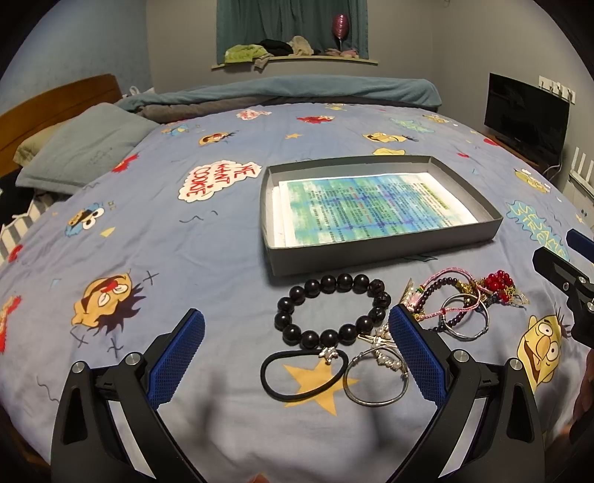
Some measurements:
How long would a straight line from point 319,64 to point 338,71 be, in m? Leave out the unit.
0.202
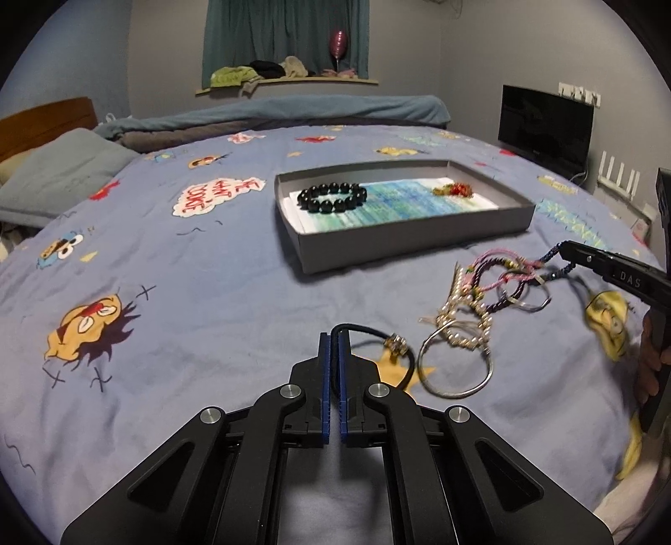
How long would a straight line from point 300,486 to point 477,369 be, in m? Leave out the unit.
0.117
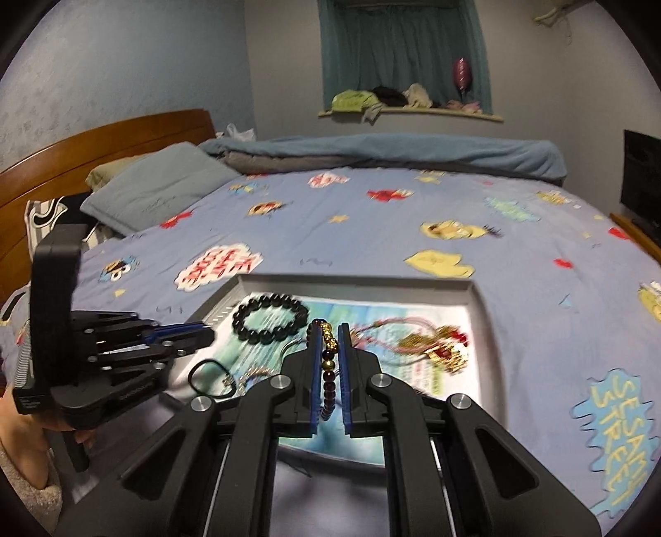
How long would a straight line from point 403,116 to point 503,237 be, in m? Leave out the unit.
1.902
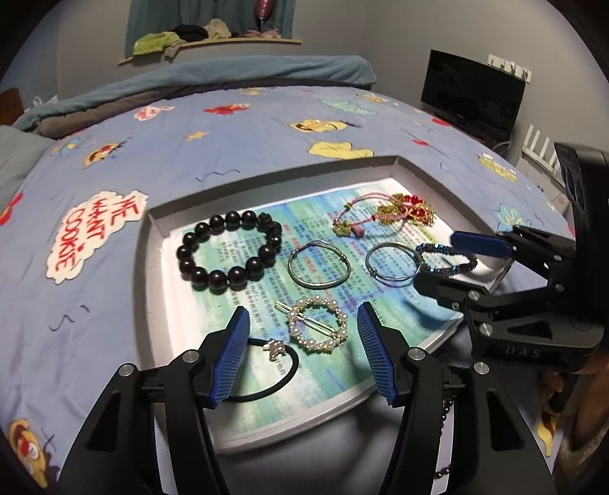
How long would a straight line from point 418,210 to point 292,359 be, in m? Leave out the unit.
0.199
